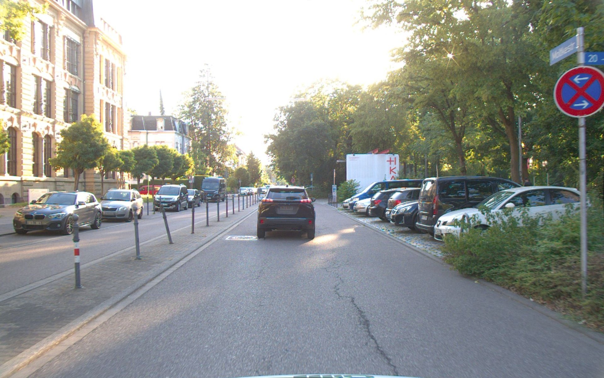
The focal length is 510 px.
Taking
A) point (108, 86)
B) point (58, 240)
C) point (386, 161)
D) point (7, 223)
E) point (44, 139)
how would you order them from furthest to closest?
point (108, 86) > point (44, 139) > point (386, 161) > point (7, 223) > point (58, 240)

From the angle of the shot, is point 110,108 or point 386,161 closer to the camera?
point 386,161

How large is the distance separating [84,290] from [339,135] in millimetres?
71657

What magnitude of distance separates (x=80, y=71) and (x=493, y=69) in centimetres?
4486

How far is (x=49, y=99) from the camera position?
44.8 m

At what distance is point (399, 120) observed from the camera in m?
49.5

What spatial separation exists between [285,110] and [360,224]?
1958 inches

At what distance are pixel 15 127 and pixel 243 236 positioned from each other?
30672 mm

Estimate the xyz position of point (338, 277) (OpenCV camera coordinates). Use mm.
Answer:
(545, 1523, 8909)

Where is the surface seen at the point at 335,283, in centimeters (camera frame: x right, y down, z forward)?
(47, 153, 838)

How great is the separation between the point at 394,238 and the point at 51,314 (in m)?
11.4

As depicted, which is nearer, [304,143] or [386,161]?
[386,161]

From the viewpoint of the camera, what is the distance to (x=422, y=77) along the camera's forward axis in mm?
25712

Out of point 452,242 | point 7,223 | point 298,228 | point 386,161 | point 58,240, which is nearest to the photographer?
point 452,242

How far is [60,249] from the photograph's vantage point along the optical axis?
13.2 meters

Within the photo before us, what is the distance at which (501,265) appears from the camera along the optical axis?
868 cm

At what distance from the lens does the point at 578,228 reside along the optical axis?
7.33m

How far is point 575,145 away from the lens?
89.5ft

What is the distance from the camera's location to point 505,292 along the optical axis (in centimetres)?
766

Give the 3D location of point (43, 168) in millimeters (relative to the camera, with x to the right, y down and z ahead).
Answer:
(-22022, -1435, 42507)

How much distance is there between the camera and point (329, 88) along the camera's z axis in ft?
256

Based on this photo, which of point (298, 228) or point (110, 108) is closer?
point (298, 228)

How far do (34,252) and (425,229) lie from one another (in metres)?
10.7
